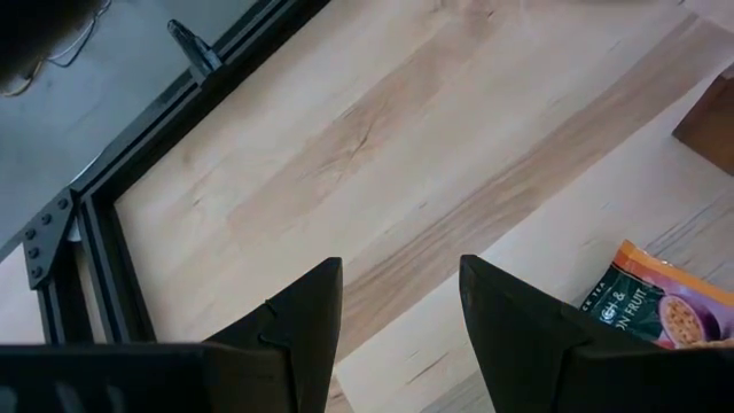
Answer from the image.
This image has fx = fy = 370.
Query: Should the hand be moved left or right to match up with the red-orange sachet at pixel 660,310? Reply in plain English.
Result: The red-orange sachet at pixel 660,310? right.
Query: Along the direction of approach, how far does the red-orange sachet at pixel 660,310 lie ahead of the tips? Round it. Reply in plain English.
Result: I'd say 3 cm.
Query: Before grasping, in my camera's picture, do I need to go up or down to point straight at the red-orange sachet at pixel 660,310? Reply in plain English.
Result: It's down.
